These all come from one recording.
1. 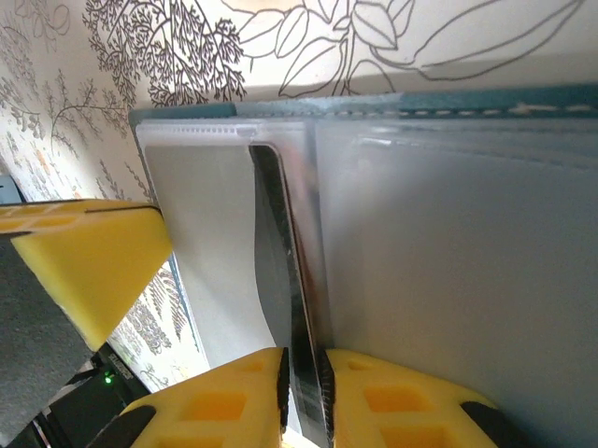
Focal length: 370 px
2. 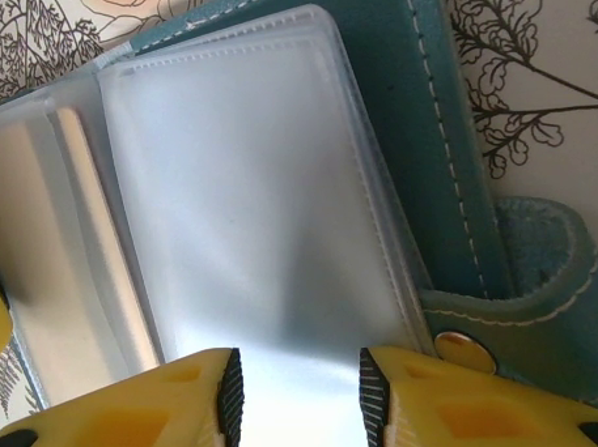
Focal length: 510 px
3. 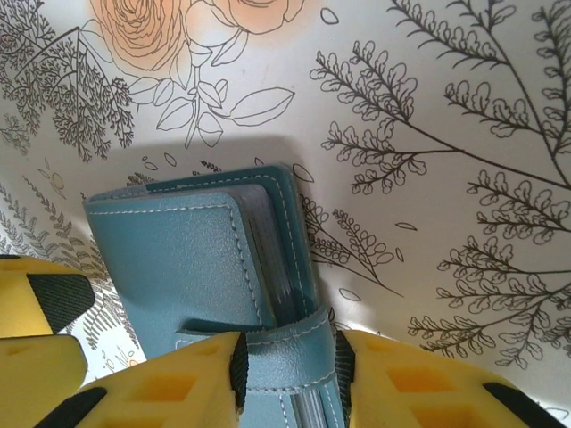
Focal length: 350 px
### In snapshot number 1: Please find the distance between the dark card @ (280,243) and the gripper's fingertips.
1.4 in

